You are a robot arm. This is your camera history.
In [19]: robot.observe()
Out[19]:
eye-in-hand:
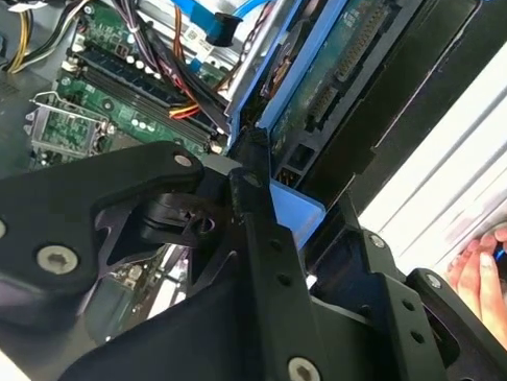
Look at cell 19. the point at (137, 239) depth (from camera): 10 cm
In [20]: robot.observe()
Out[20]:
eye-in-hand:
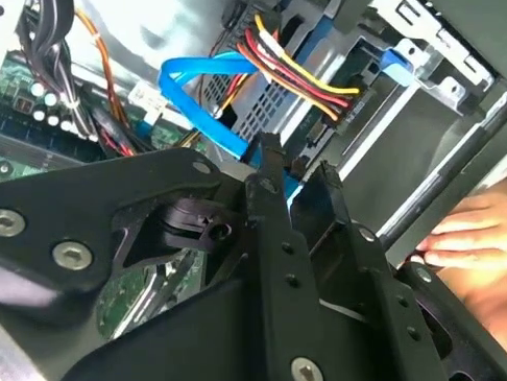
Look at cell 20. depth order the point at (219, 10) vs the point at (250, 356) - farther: the point at (219, 10)
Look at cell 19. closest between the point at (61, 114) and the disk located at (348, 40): the disk located at (348, 40)
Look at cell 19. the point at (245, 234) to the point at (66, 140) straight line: 39 cm
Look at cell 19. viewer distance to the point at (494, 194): 42 cm
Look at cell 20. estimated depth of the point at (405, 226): 23 cm
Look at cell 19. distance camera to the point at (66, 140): 42 cm
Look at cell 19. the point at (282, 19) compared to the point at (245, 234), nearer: the point at (245, 234)
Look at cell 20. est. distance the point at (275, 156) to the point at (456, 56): 10 cm
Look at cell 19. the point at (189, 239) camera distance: 11 cm
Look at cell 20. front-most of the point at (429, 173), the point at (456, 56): the point at (456, 56)
